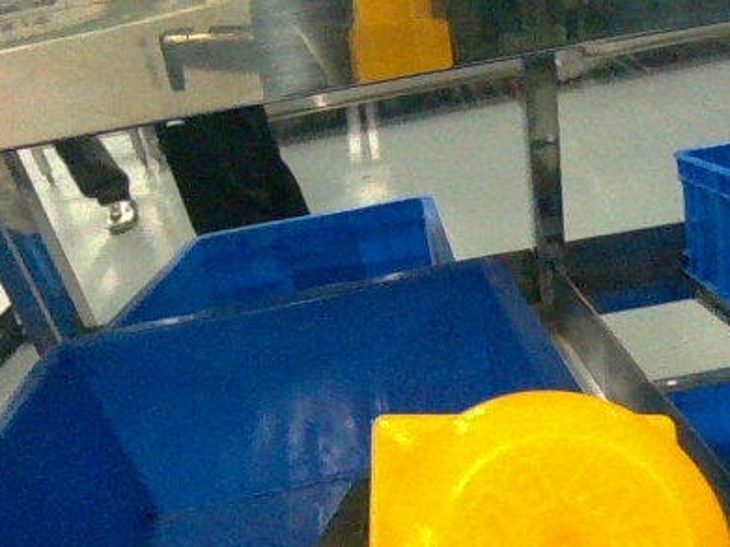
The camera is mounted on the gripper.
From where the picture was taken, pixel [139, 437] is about 611 millimetres away.
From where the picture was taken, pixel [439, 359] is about 599 millimetres away.
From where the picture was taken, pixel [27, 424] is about 506 millimetres away.
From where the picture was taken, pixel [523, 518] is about 60 millimetres away.
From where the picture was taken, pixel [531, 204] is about 941 millimetres away.
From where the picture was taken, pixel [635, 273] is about 988 millimetres away.
